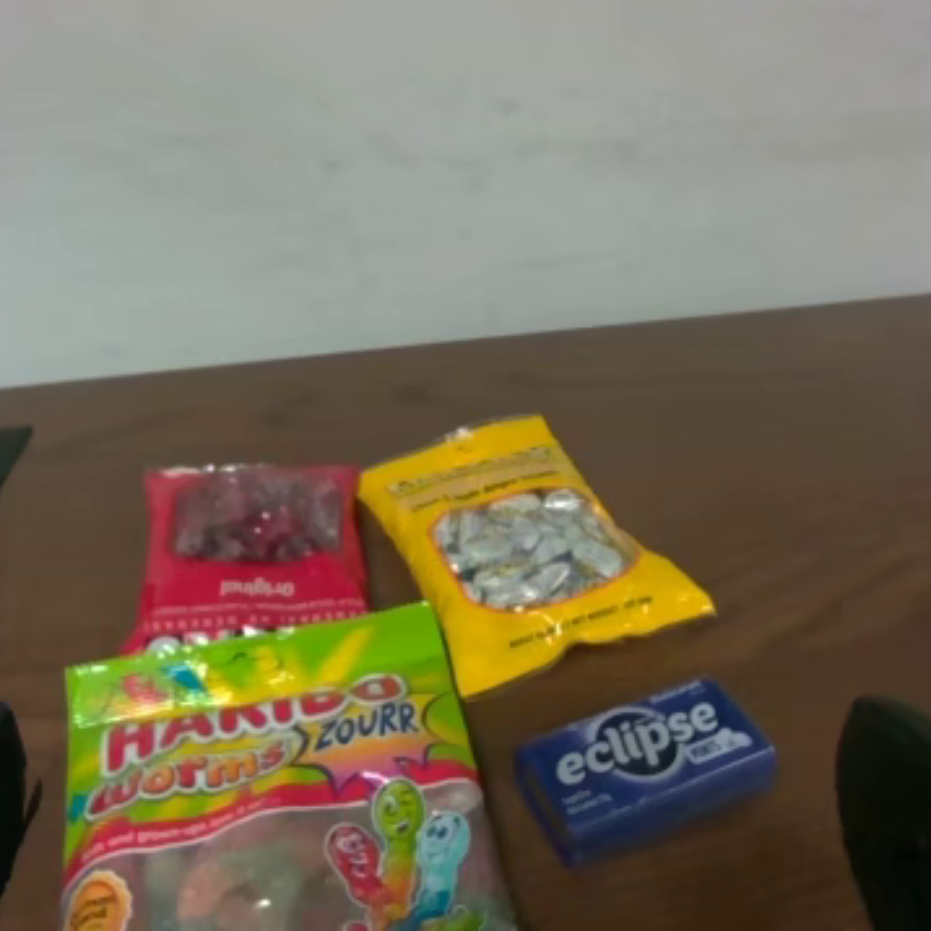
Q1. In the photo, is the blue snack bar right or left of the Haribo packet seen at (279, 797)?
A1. right

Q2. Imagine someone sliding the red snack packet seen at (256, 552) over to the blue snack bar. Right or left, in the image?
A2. right

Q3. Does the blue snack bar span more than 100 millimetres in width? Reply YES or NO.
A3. NO

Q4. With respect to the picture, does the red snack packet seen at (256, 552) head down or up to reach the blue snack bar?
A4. down

